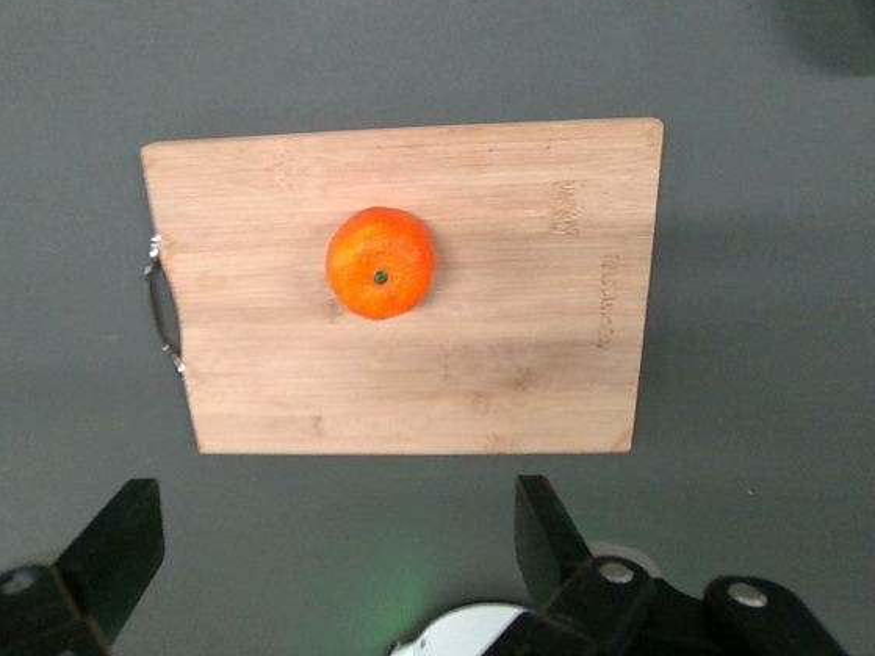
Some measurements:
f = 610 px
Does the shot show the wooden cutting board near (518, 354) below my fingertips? No.
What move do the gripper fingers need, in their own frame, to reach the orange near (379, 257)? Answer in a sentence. The arm brings its fingertips to the orange near (379, 257) by translating the gripper 10 mm to the right, 62 mm up and 194 mm forward.
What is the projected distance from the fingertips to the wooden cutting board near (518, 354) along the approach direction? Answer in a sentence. Looking down the gripper's axis, the fingertips are behind the wooden cutting board near (518, 354) by 262 mm.
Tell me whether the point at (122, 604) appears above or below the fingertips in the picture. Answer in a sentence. The point at (122, 604) appears below the fingertips in the picture.
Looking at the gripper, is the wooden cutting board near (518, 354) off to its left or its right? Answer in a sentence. In this image, the wooden cutting board near (518, 354) sits on the gripper's right.
